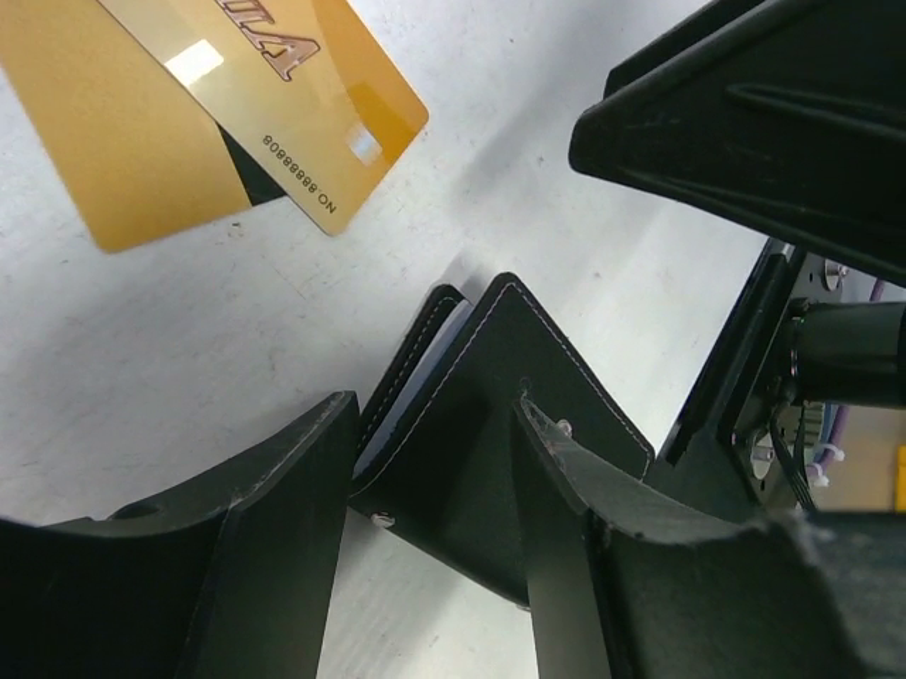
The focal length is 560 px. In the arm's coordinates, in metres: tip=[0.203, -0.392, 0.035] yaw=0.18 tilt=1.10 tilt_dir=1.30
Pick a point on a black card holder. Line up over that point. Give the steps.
Black card holder: at (442, 477)
Going straight down, the gripper lands at: (429, 409)
Offset right in the image: about 0.006 m
Offset up in the image: about -0.019 m
Image right, in the arm's axes = (cos(yaw), sin(yaw)) = (cos(0.18), sin(0.18)) = (0.984, 0.179)
Image up, in the arm's axes = (-sin(yaw), cos(yaw)) = (-0.179, 0.984)
Move = offset right * image right + offset up * image up = 0.006 * (0.984, 0.179) + (-0.019) * (-0.179, 0.984) = (0.009, -0.018) m
Goal = tip + move = (0.203, -0.392) + (0.009, -0.018) = (0.212, -0.410) m
Length of the move = sqrt(0.009^2 + (-0.018)^2) = 0.02012 m
Lined up before moving (within 0.02 m)? 0.02012 >= 0.02, so no
